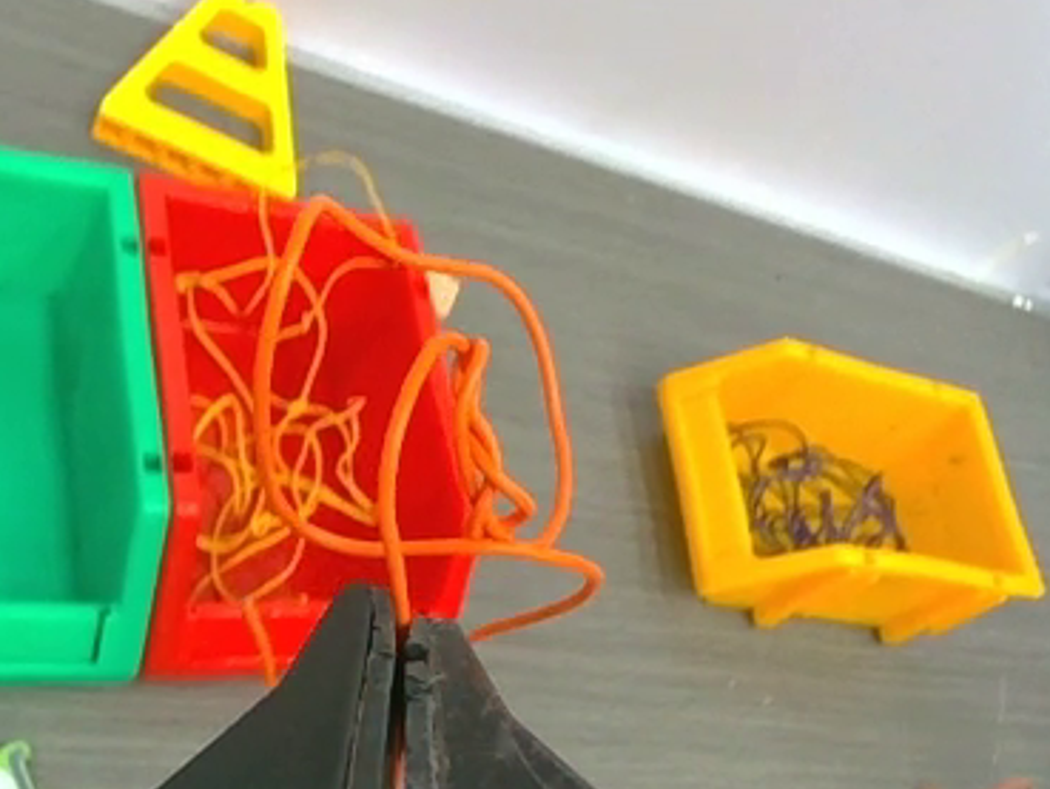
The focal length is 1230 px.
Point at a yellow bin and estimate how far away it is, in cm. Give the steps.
Pixel: (897, 422)
Endpoints: (813, 346), (882, 640)
Apparent span = √((882 - 813)² + (640 - 346)²) = 302 px
True span ≈ 16.1 cm
Distance from the camera = focal length · true span / apparent span = 1230 · 16.1 / 302 = 65.6 cm
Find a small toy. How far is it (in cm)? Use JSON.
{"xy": [1, 781], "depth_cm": 39.3}
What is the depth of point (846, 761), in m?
0.603
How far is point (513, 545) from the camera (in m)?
0.454
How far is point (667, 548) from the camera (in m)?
0.612
